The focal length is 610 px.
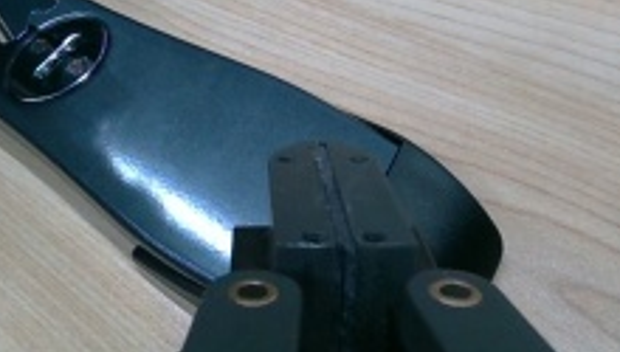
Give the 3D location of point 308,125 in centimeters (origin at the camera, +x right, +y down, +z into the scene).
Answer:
(-0.1, -0.9, 11.1)

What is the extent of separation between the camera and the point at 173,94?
135mm

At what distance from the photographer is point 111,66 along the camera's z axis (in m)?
0.141

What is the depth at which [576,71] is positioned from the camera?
0.480 ft

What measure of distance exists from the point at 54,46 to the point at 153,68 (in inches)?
1.00

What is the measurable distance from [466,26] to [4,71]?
11.4 cm

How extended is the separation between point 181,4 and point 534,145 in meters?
0.101

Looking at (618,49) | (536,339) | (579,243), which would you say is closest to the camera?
(536,339)

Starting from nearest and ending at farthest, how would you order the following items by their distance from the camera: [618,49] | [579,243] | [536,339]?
[536,339], [579,243], [618,49]

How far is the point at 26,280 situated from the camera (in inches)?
5.15

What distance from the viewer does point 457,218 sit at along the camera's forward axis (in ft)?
0.324

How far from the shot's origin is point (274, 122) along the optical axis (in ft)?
0.395

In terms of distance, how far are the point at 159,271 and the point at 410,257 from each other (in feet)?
0.213

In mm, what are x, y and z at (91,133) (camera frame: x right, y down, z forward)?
(-48, -9, 132)

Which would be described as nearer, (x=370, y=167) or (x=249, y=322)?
(x=249, y=322)

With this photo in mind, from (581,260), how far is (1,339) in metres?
0.118

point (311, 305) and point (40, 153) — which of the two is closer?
point (311, 305)

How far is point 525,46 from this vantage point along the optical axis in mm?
152

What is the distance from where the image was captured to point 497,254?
107mm

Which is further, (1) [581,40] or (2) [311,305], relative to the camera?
(1) [581,40]

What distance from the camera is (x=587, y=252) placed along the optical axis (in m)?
0.124

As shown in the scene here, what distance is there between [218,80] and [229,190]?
3.2 centimetres

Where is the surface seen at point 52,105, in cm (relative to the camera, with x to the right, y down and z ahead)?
(-6.0, -1.6, 13.7)
